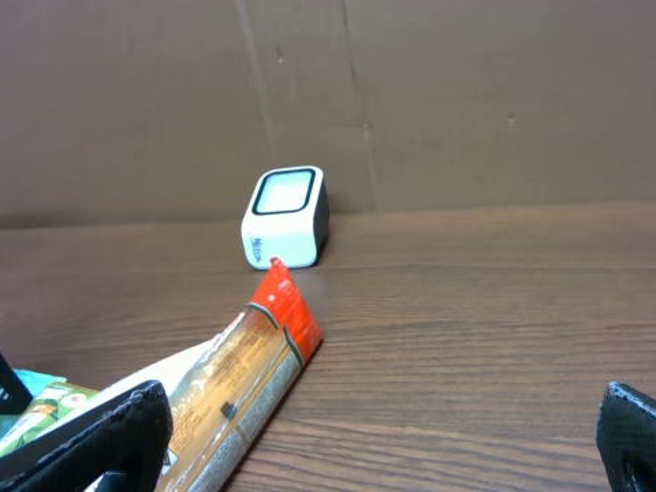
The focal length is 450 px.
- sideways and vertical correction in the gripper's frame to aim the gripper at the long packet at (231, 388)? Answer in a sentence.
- Move the gripper 10.3 centimetres left and 14.3 centimetres down.
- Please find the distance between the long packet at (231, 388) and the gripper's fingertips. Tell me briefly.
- 23.8 centimetres.
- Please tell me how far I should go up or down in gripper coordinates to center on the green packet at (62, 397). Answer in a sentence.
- Move 16.2 centimetres down.
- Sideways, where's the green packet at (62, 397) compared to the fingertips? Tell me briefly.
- Something like 23.3 centimetres left.
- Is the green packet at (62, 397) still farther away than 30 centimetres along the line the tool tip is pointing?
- no
